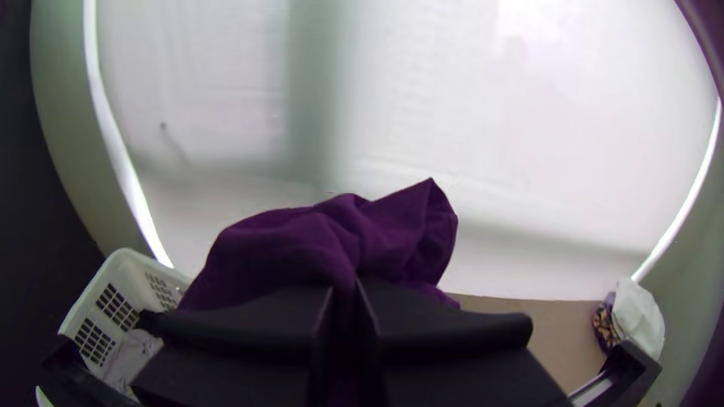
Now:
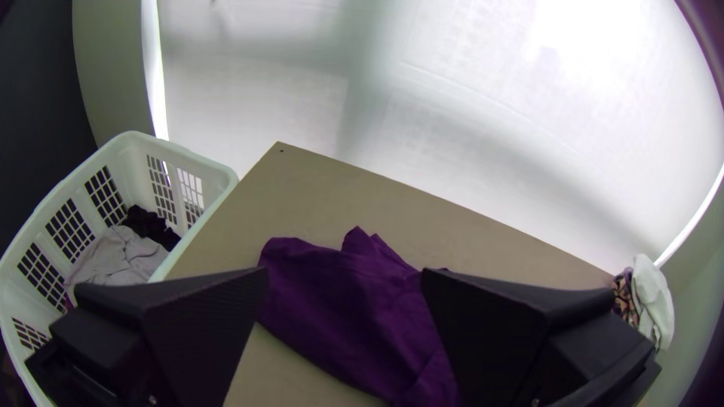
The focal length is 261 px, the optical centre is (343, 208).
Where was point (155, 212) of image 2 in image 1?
[163, 313]
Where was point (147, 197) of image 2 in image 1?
[153, 301]
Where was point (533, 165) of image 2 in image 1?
[501, 233]
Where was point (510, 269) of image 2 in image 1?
hidden
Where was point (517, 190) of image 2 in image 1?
[488, 255]
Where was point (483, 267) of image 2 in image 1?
hidden
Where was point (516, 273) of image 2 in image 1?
hidden
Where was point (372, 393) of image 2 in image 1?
out of view
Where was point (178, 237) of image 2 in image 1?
hidden
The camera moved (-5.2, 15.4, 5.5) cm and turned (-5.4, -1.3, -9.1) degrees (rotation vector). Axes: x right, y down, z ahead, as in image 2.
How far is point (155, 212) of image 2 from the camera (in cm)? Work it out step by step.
Match in image 1: (163, 313)
Lens distortion: too large to triangulate
Estimated depth ≈ 56.5 cm
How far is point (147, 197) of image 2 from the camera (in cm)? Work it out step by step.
Match in image 1: (153, 301)
Lens distortion: too large to triangulate
Estimated depth ≈ 53.6 cm
